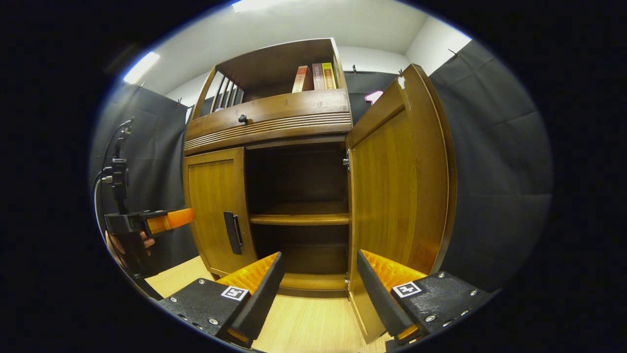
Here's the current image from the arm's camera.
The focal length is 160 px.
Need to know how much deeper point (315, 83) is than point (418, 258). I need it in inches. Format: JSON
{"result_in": 17}
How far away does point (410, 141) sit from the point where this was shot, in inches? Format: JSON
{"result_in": 4}
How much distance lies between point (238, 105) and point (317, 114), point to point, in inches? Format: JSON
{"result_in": 10}
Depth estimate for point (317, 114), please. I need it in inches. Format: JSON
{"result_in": 14}
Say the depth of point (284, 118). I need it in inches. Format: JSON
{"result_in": 15}
